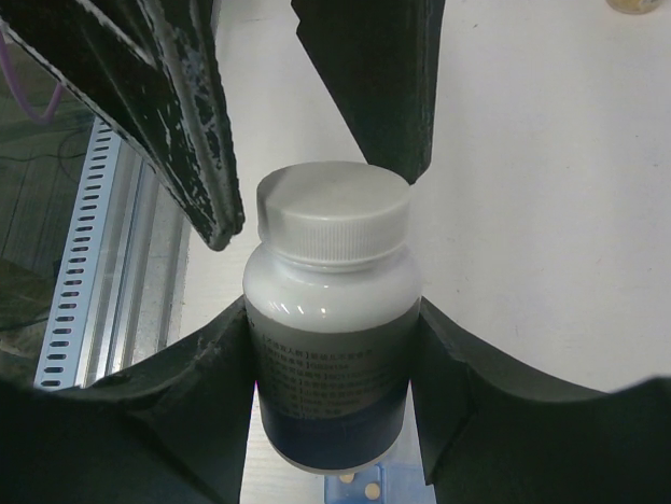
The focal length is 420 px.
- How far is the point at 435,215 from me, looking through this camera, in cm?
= 34.8
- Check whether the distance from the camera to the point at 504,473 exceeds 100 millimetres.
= No.
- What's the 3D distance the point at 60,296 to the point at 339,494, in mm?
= 297
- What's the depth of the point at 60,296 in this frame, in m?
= 0.378
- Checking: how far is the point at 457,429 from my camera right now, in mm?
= 86
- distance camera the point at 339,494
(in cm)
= 28.0
